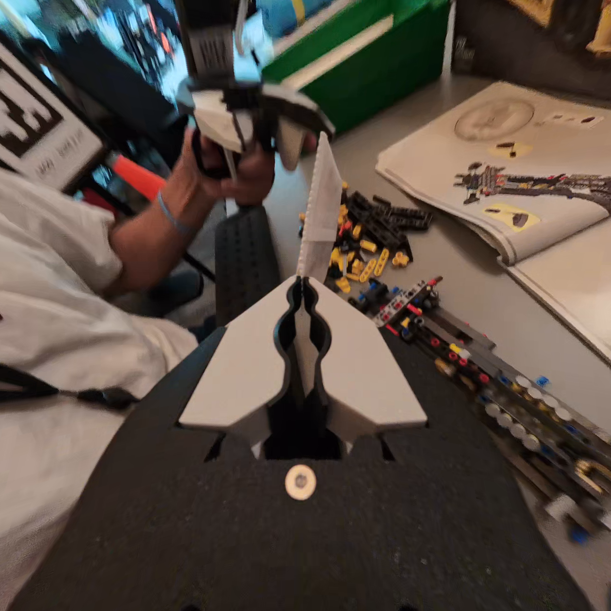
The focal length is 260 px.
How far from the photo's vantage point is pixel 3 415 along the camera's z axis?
204 mm

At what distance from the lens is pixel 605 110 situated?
275 millimetres

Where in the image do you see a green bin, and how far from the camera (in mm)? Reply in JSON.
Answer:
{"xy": [363, 66], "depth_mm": 392}

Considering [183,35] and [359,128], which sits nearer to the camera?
[183,35]

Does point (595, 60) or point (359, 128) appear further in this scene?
point (359, 128)

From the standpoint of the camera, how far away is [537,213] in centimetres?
23.1

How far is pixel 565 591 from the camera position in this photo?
0.040 metres

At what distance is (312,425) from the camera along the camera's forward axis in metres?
0.245

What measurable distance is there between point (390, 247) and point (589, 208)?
0.165 metres

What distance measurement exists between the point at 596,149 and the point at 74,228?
1.949ft

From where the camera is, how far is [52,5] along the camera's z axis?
3.643 meters

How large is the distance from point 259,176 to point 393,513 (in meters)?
0.289

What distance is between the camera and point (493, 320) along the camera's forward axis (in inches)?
9.02

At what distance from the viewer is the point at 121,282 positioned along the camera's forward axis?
40.1 cm

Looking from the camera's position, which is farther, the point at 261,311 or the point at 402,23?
the point at 402,23

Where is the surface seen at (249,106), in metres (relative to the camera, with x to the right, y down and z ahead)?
(-0.052, -0.186, 0.240)

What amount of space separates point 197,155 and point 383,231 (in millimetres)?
217

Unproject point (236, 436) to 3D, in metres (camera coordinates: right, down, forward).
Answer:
(-0.017, 0.032, 0.062)

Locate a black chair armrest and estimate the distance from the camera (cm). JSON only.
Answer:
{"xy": [244, 264], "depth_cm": 37.2}
